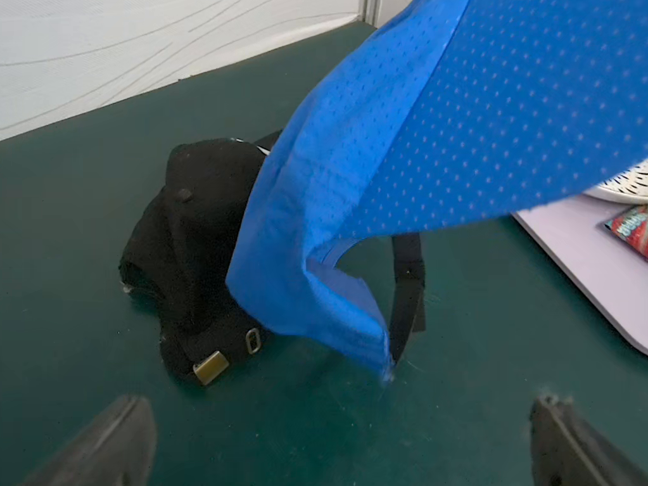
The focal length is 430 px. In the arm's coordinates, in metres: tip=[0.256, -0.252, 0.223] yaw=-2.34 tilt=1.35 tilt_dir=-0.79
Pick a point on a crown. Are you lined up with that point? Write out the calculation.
Crown: at (317, 241)
Spot straight below the gripper: below the image
Error right in the image ≈ -0.008 m
Error up in the image ≈ 0.058 m
Image right, in the arm's axes = (cos(yaw), sin(yaw)) = (cos(-2.34), sin(-2.34)) = (-0.696, -0.718)
Image up, in the arm's axes = (-sin(yaw), cos(yaw)) = (0.718, -0.696)
Move = error right × image right + error up × image up = -0.008 × (-0.696, -0.718) + 0.058 × (0.718, -0.696) = (0.047, -0.035) m
Goal = tip + move = (0.256, -0.252) + (0.047, -0.035) = (0.303, -0.287) m
Length of the move = √(0.047² + (-0.035)²) = 0.059 m
Lined up (within 0.02 m)? 0.059 ≥ 0.02, so no
